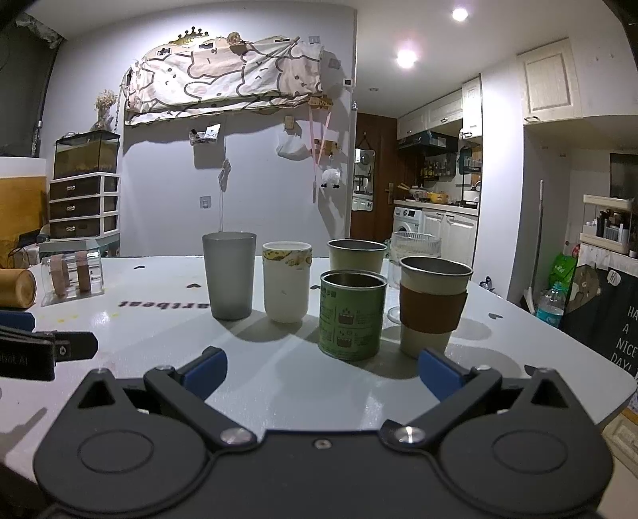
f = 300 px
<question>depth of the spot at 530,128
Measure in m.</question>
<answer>1.29</answer>
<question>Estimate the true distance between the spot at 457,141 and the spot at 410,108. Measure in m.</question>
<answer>0.63</answer>
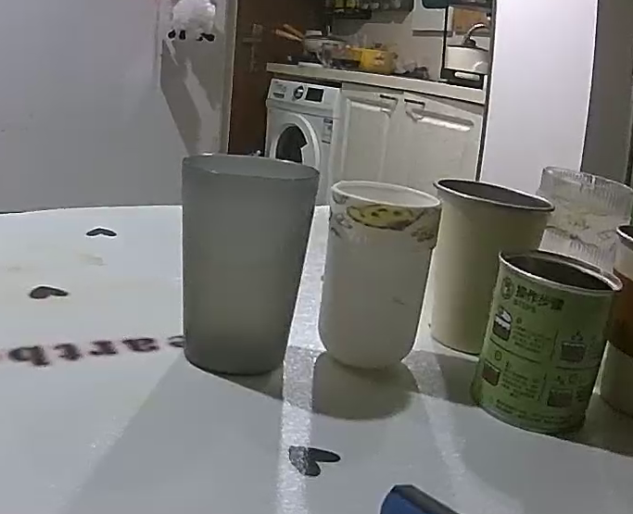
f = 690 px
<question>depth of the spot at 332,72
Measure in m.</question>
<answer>2.99</answer>
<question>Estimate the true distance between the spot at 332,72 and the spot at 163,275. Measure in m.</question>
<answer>2.61</answer>
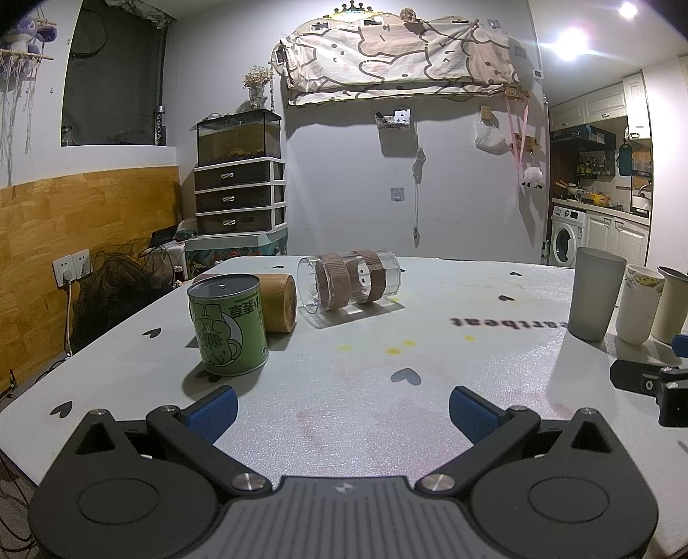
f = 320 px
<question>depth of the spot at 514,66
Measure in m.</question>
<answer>0.89</answer>
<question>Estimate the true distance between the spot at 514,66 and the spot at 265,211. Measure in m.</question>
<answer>1.21</answer>
